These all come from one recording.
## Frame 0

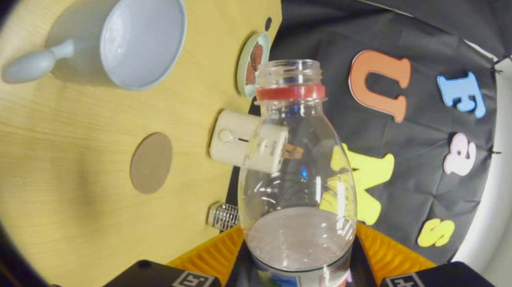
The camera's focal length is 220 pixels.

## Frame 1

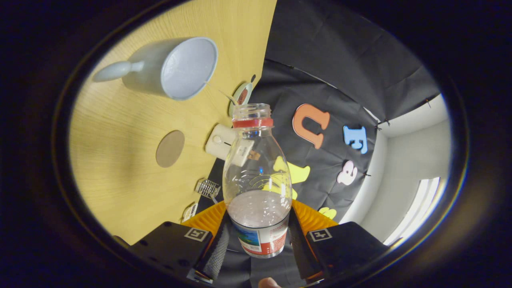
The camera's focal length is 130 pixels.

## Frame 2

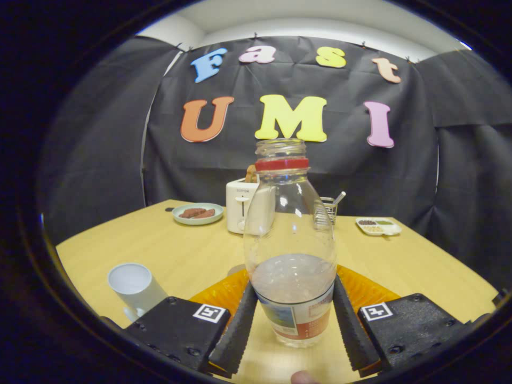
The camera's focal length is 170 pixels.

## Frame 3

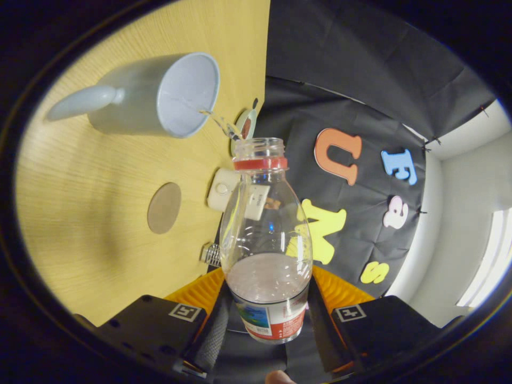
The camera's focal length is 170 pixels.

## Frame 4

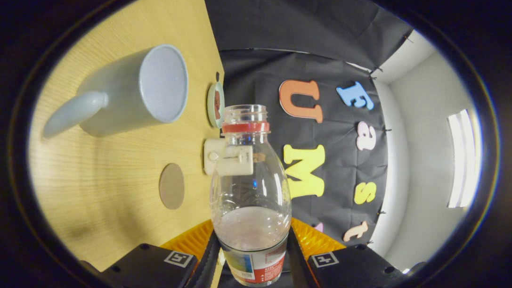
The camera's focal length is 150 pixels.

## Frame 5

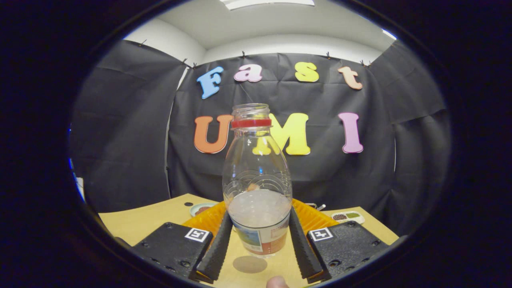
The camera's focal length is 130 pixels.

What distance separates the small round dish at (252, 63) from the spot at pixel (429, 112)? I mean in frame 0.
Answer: 831 mm
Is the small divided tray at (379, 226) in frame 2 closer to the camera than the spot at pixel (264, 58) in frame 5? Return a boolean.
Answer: true
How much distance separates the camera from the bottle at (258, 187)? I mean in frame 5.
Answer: 93 mm
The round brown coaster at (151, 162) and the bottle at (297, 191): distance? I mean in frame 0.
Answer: 304 mm
